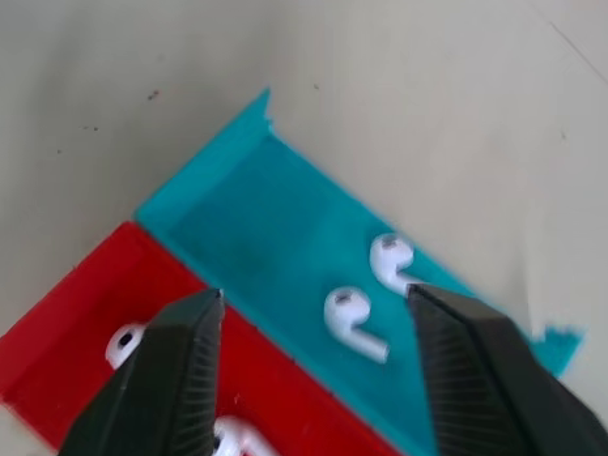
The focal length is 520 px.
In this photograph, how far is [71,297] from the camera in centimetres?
17.2

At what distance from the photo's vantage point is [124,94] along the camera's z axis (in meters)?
0.23

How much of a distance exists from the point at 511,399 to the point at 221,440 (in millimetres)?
130

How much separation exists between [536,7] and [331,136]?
14.2 cm

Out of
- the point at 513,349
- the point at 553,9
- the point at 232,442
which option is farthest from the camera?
the point at 553,9

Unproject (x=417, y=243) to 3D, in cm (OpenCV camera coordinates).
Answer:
(4.8, 0.7, 22.2)

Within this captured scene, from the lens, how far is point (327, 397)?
169mm

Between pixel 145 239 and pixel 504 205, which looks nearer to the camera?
pixel 145 239

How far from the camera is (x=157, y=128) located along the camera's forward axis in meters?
0.22

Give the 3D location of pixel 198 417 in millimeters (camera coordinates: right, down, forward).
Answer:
(-15, 27, 72)

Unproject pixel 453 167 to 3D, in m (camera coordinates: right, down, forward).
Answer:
(0.068, -0.027, 0.239)

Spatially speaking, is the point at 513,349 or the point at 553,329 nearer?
the point at 513,349

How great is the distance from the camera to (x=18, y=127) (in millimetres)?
217

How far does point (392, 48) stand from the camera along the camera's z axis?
10.17 inches

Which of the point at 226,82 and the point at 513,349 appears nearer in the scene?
the point at 513,349

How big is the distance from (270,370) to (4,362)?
90 mm

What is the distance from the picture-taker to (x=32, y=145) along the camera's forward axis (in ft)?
0.70

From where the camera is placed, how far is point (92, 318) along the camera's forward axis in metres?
0.18

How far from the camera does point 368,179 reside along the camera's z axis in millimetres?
231

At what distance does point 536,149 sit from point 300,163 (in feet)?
0.37

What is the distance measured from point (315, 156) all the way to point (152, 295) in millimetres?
94

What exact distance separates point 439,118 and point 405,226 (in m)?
0.06

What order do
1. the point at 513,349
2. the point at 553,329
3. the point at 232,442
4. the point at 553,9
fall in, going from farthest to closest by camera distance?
1. the point at 553,9
2. the point at 553,329
3. the point at 232,442
4. the point at 513,349
